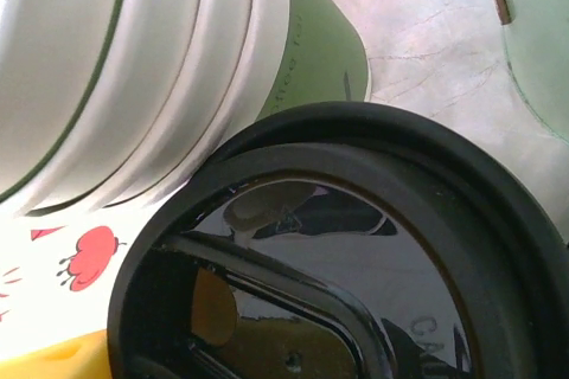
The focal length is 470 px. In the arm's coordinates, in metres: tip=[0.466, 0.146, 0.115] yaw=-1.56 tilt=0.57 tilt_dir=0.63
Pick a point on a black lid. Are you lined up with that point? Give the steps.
Black lid: at (353, 295)
Going straight down, the gripper lands at: (343, 353)
Gap right in the picture ~ 0.009 m
Gap up in the picture ~ 0.017 m
Picture right, in the arm's axes = (cos(yaw), sin(yaw)) = (cos(-1.56), sin(-1.56)) = (0.011, -1.000)
Picture up, in the arm's axes = (-sin(yaw), cos(yaw)) = (1.000, 0.011)
Move = gap right * picture right + gap up * picture up = 0.009 * (0.011, -1.000) + 0.017 * (1.000, 0.011) = (0.017, -0.009) m
Target = tip + move = (0.466, 0.146) + (0.017, -0.009) = (0.483, 0.137) m
Length of the move = sqrt(0.017**2 + (-0.009)**2) = 0.019 m
Lined up (within 0.02 m)? 0.019 < 0.02, so yes
